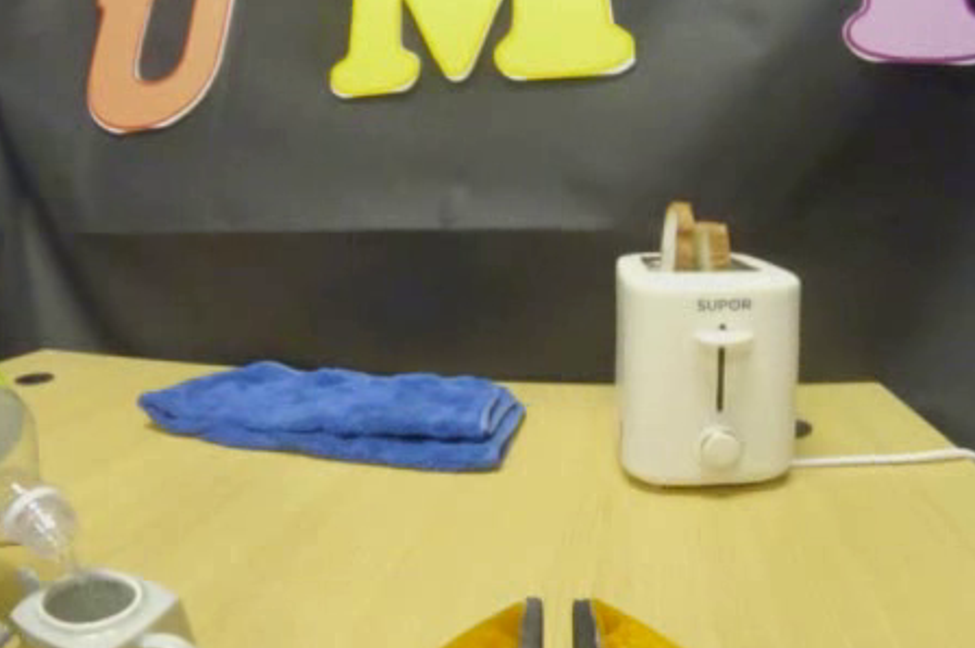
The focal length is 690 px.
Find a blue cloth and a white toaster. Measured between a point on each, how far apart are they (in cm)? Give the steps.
Blue cloth: at (421, 422), depth: about 54.3 cm
White toaster: at (710, 320), depth: about 43.8 cm
Offset across the image: about 23.3 cm
Depth offset = 54.3 - 43.8 = 10.5 cm
Total distance = sqrt(offset across the image^2 + depth offset^2) = sqrt(23.3^2 + 10.5^2) = 25.6 cm
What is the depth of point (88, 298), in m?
0.84
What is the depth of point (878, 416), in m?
0.59
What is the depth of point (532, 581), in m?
0.35
